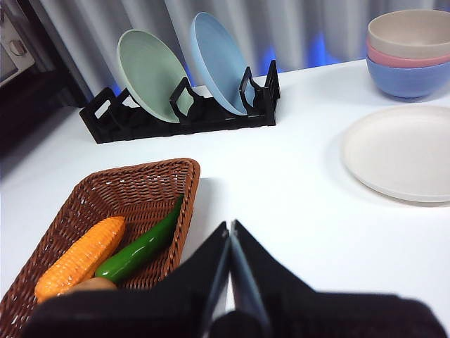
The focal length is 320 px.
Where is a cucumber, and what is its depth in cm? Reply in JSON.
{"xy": [138, 248], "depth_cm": 38.2}
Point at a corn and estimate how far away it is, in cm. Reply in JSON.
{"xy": [81, 257], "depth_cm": 37.2}
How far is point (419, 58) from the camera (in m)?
0.471
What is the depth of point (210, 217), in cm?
45.6
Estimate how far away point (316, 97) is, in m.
0.644
